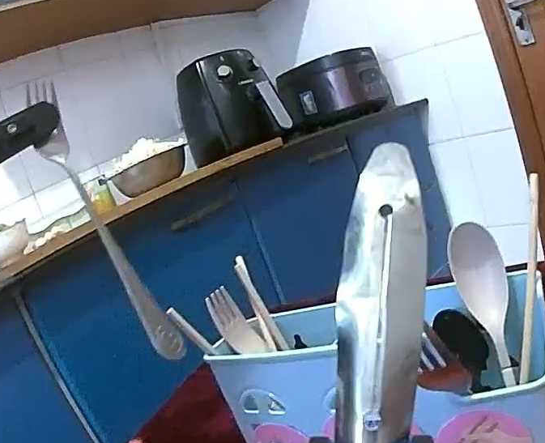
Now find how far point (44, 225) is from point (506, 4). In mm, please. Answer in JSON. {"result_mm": 1344}
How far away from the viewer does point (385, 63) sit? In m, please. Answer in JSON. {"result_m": 1.517}
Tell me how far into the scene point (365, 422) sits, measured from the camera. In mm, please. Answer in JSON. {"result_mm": 100}
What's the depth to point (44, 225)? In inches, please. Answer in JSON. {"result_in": 46.6}
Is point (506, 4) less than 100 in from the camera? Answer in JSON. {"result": true}
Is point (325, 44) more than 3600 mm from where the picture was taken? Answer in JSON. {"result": false}
